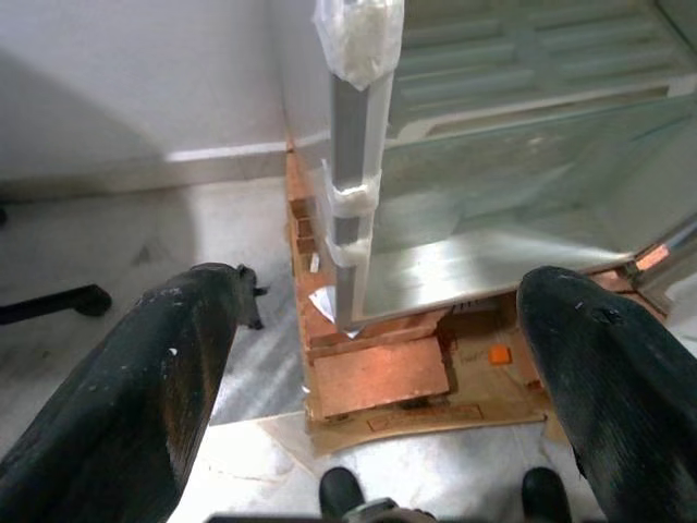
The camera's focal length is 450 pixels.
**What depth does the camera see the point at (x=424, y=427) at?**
67.6 cm.

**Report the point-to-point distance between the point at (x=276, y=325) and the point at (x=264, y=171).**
31.4 cm.

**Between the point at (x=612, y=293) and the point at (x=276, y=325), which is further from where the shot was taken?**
The point at (x=276, y=325).

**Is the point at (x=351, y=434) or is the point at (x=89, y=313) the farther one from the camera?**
The point at (x=89, y=313).

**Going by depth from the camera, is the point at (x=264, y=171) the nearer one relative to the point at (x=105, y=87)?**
No.

